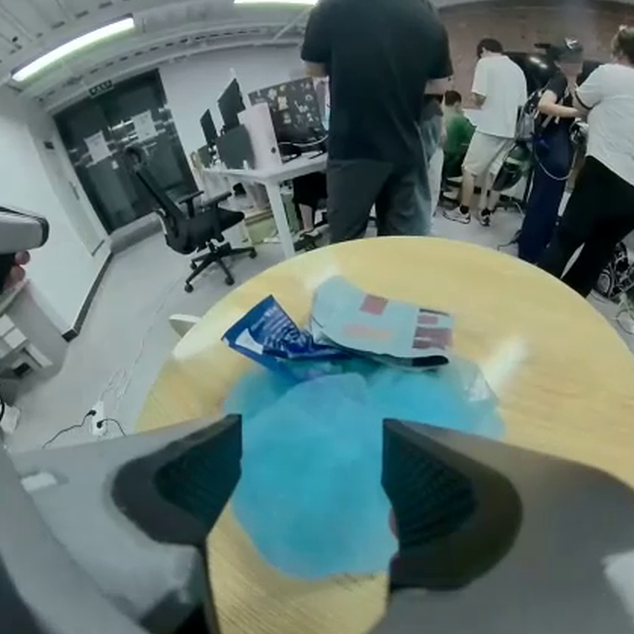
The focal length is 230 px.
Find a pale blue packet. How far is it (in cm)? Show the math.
Pixel: (385, 323)
Edge pixels: (312, 304), (450, 345)
Size in pixels = √((450 − 312)² + (345 − 304)²) = 144 px
Physical size ≈ 15.2 cm
Distance = focal length × physical size ÷ size in pixels = 230 × 15.2 ÷ 144 = 24.3 cm
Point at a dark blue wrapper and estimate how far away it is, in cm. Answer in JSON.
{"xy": [268, 335], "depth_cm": 20.5}
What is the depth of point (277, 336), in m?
0.21
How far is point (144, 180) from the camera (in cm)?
115.9
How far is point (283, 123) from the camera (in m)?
1.01
